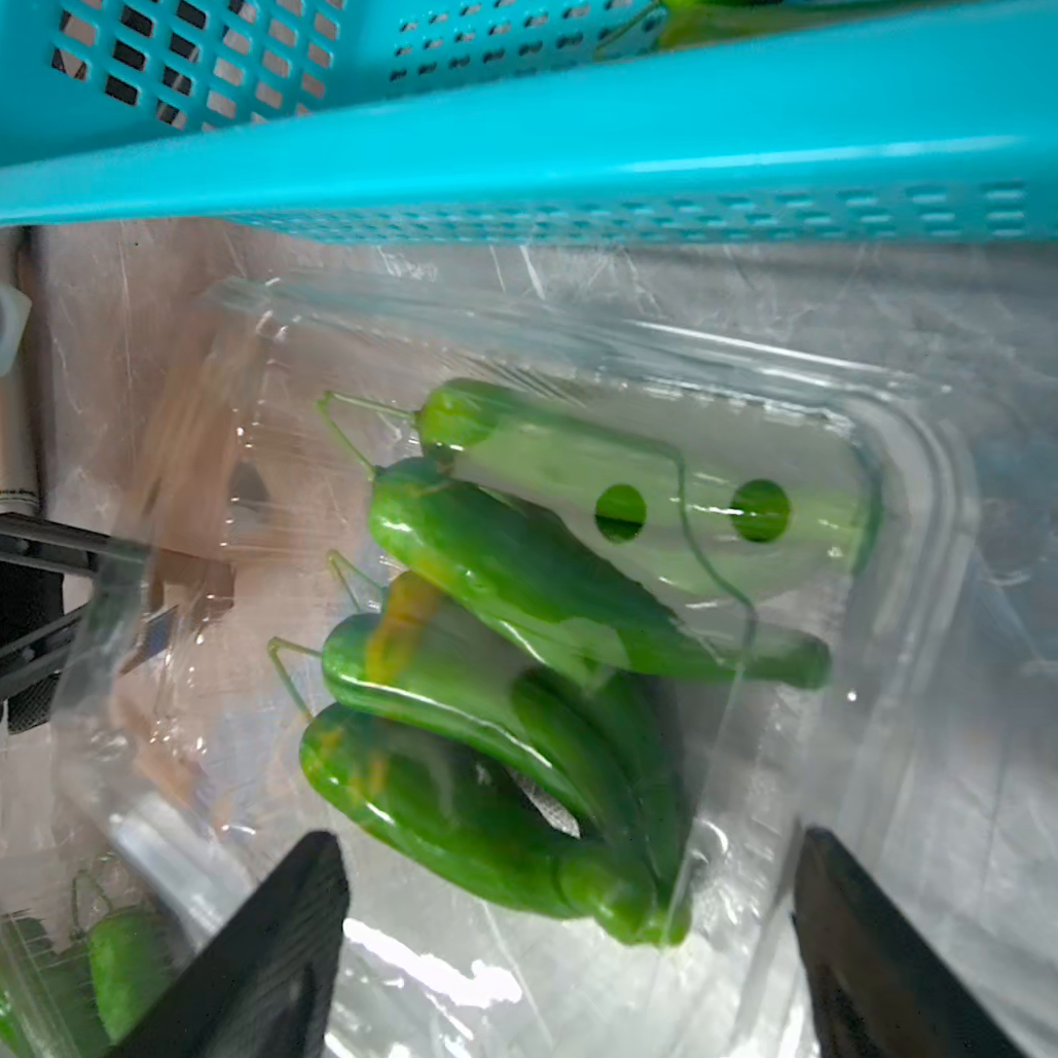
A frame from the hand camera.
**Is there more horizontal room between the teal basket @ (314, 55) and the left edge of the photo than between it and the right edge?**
no

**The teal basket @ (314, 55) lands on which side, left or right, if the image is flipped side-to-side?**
right

